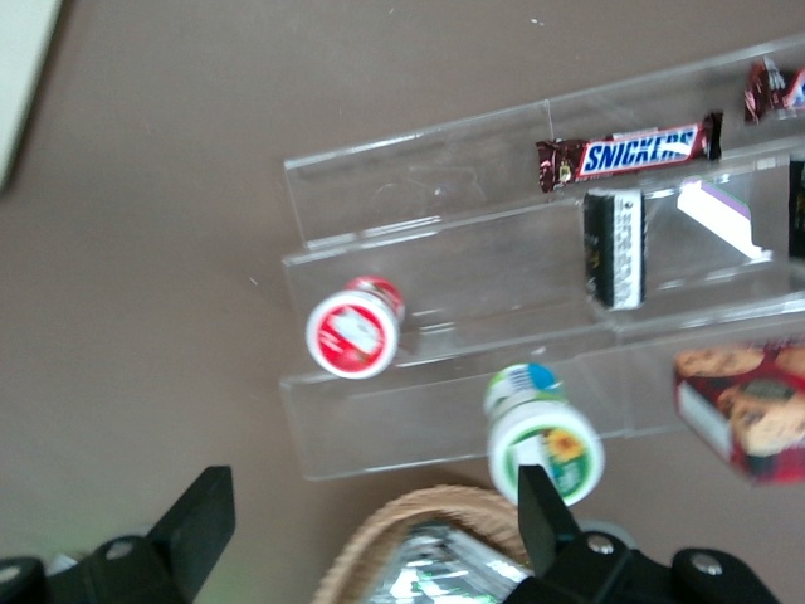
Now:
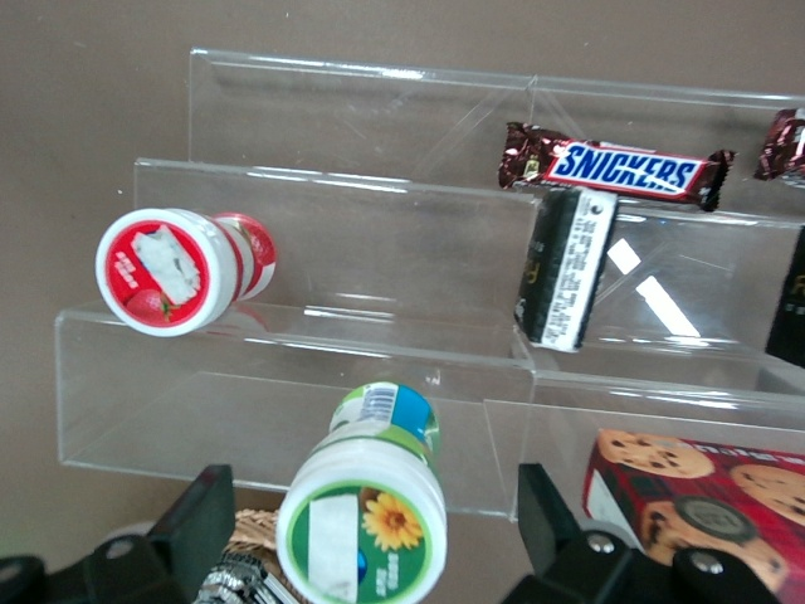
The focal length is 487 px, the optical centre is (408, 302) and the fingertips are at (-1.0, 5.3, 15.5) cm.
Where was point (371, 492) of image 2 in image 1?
[545, 431]
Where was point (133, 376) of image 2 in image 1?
[342, 409]
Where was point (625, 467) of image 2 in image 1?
[697, 377]
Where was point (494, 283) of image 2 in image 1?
[564, 269]
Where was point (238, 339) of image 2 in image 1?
[404, 365]
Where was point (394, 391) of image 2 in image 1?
[526, 369]
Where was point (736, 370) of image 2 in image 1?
[770, 282]
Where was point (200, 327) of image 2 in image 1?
[388, 363]
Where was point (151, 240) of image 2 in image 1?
[341, 318]
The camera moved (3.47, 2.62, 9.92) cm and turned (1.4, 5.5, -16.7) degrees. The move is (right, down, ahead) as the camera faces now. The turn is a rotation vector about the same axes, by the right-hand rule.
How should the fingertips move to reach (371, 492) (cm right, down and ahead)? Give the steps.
Same point in image 1: (545, 431)
Lens distortion: small
With the camera's turn undone = (545, 431) rotated by (-1.4, -5.5, 16.7) degrees = (454, 468)
Disparity in x = 454 − 371 = 83 px
Pixels from centre = 454 − 408 = 46 px
Depth = (focal length × move right − pixels from centre × move ahead) / disparity = (487 × 3.47 − 46 × 9.92) / 83 = (1689.89 − 456.32) / 83 = 1233.57 / 83 = 14.9 cm
Right of the camera = (x − centre x) × depth / focal length = (371 − 408) × 14.9 / 487 = -1.1 cm
Down from the camera = (y − centre y) × depth / focal length = (492 − 302) × 14.9 / 487 = 5.8 cm
Offset = (right, down, depth) − fingertips = (-1.1, 5.8, 14.9) − (-1.0, 5.3, 15.5) = (-0.1, 0.5, -0.6) cm
If I closed now, would that point be between the fingertips? yes
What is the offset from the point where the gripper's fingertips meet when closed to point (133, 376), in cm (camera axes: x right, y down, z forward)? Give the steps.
Same point in image 1: (342, 409)
Lens distortion: small
With the camera's turn undone = (342, 409) rotated by (-1.4, -5.5, 16.7) degrees = (263, 393)
Disparity in x = 263 − 133 = 130 px
Pixels from centre = 263 − 408 = -145 px
Depth = (focal length × move right − pixels from centre × move ahead) / disparity = (487 × 3.47 − (-145) × 9.92) / 130 = (1689.89 − (-1438.4)) / 130 = 3128.29 / 130 = 24.1 cm
Right of the camera = (x − centre x) × depth / focal length = (133 − 408) × 24.1 / 487 = -13.6 cm
Down from the camera = (y − centre y) × depth / focal length = (376 − 302) × 24.1 / 487 = 3.7 cm
Offset = (right, down, depth) − fingertips = (-13.6, 3.7, 24.1) − (-1.0, 5.3, 15.5) = (-12.6, -1.6, 8.6) cm
If I closed now, would that point be between the fingertips? no
